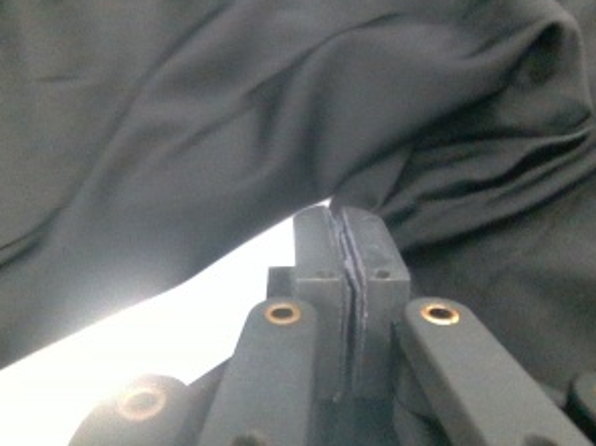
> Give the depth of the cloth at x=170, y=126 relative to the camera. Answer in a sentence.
The cloth at x=170, y=126 lies at roughly 0.137 metres from the camera.
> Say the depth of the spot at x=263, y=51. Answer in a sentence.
The camera is separated from the spot at x=263, y=51 by 0.153 metres.
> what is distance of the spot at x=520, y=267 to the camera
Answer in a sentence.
From where the picture was taken, the spot at x=520, y=267 is about 0.119 metres away.
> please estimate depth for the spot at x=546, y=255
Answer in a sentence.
The photo places the spot at x=546, y=255 at a depth of 0.118 metres.
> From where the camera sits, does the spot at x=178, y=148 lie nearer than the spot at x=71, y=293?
no
